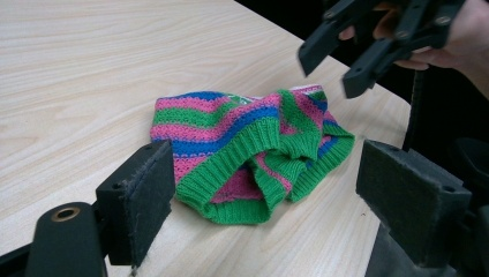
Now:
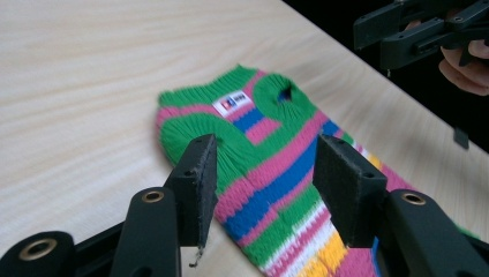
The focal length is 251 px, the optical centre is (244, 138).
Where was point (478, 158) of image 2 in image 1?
[380, 94]
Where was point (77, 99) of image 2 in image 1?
[26, 43]
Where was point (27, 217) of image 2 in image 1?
out of view
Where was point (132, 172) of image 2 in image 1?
[63, 81]
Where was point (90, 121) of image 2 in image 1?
[35, 55]
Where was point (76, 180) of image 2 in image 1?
[21, 82]
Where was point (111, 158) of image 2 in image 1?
[48, 74]
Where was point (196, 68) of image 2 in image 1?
[126, 31]
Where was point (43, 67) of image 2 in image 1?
[0, 25]
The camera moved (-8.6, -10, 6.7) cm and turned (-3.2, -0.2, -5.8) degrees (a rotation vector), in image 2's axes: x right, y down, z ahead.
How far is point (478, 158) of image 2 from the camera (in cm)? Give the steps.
Match in image 1: (380, 94)
Lens distortion: small
Corrected for the turn = (380, 94) rotated by (3.2, 0.2, 5.8) degrees = (387, 94)
Shift in x = 387 - 478 = -91 px
Pixels from centre = 387 - 244 = 143 px
Depth = (focal length * move right - pixels from centre * move ahead) / shift = (251 * (-8.6) - 143 * 6.7) / (-91) = (-2158.6 - 958.1) / (-91) = -3116.7 / (-91) = 34.2 cm
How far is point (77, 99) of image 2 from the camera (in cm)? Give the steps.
Match in image 1: (26, 43)
Lens distortion: small
Corrected for the turn = (26, 43) rotated by (3.2, 0.2, 5.8) degrees = (34, 5)
Shift in y = 5 - 99 = -94 px
Pixels from centre = 5 - 138 = -133 px
Depth = (focal length * move down - pixels from centre * move ahead) / shift = (251 * (-10) - (-133) * 6.7) / (-94) = (-2510 - (-891.1)) / (-94) = -1618.9 / (-94) = 17.2 cm
